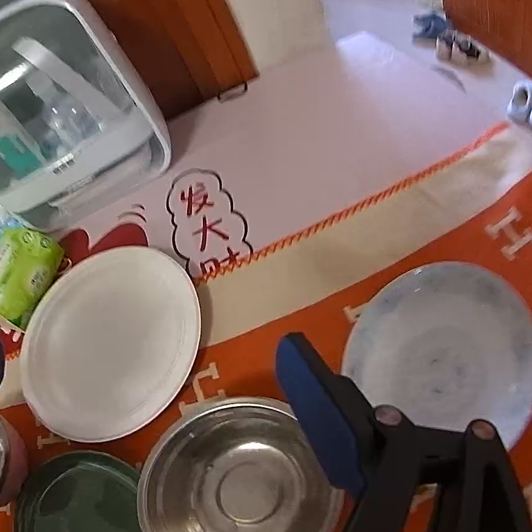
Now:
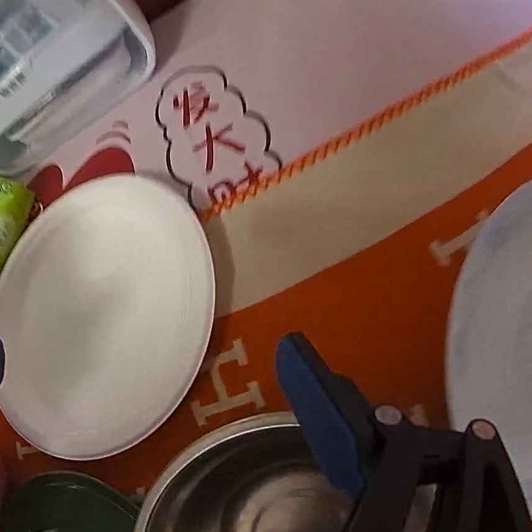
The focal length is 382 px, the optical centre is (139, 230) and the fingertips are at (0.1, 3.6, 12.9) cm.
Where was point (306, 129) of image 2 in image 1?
[272, 227]
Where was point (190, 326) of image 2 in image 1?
[180, 354]
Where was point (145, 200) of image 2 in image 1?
[155, 267]
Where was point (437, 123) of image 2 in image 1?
[365, 227]
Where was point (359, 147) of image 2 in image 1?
[307, 242]
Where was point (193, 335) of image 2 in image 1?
[182, 360]
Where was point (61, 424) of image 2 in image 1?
[79, 417]
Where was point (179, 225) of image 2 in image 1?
[178, 286]
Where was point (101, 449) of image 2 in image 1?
[110, 434]
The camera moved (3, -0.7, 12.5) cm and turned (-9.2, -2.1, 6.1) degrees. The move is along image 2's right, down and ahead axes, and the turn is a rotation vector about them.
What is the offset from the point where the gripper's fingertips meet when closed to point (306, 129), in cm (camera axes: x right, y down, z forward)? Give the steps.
Match in image 1: (272, 227)
Lens distortion: too large to triangulate
Estimated depth: about 25.3 cm
Right of the camera: about 12.2 cm
Down from the camera: about -7.4 cm
From the fingertips = (right, down, depth) - fingertips = (12.2, -7.4, 25.3) - (0.1, 3.6, 12.9) = (12.1, -11.0, 12.4) cm
Between the fingers? no
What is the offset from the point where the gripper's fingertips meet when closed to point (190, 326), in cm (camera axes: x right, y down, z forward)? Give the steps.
Match in image 1: (180, 354)
Lens distortion: small
Corrected for the turn = (180, 354) rotated by (9.2, 2.1, -6.1) degrees = (202, 284)
Disparity in y = 284 - 326 = -42 px
Pixels from centre = 284 - 230 = 54 px
Depth = (focal length * move down - pixels from centre * move ahead) / disparity = (382 * (-0.7) - 54 * 12.5) / (-42) = (-267.4 - 675) / (-42) = -942.4 / (-42) = 22.4 cm
Right of the camera: about 3.1 cm
Down from the camera: about 5.8 cm
From the fingertips = (right, down, depth) - fingertips = (3.1, 5.8, 22.4) - (0.1, 3.6, 12.9) = (3.0, 2.2, 9.5) cm
Between the fingers? no
